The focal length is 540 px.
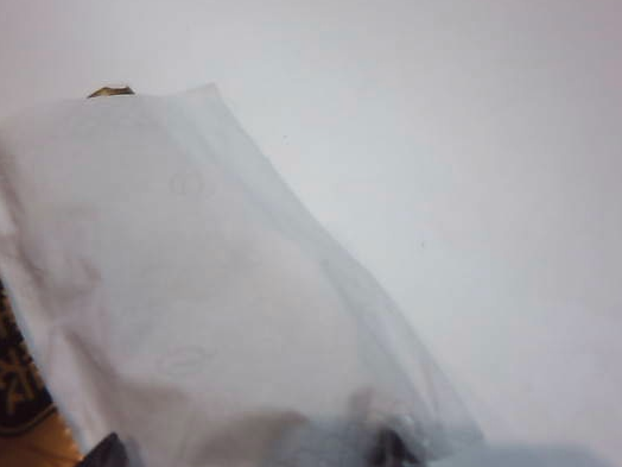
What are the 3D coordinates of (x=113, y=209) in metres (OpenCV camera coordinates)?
(-0.046, -0.006, 0.126)

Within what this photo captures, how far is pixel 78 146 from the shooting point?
0.140 metres

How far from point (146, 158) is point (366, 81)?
127 mm

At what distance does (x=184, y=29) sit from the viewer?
0.272m

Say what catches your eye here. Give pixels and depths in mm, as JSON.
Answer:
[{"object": "tissue", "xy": [195, 303], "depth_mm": 115}]

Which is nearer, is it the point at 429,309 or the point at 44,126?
the point at 44,126

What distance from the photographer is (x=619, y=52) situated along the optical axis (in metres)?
0.226

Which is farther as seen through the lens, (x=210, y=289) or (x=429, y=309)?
(x=429, y=309)

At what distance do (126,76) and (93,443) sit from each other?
0.200m

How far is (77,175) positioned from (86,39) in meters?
0.179

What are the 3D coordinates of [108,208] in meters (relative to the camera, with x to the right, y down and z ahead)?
(-0.047, -0.006, 0.126)

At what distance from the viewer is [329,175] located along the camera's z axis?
0.214m

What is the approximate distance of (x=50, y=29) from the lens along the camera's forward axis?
28.7 cm

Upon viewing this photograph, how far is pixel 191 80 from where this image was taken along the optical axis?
252mm

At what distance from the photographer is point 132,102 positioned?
0.159 m

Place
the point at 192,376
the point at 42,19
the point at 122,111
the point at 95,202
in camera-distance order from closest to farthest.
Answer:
the point at 192,376 < the point at 95,202 < the point at 122,111 < the point at 42,19

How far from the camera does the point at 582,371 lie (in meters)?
0.164

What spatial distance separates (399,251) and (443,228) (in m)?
0.018
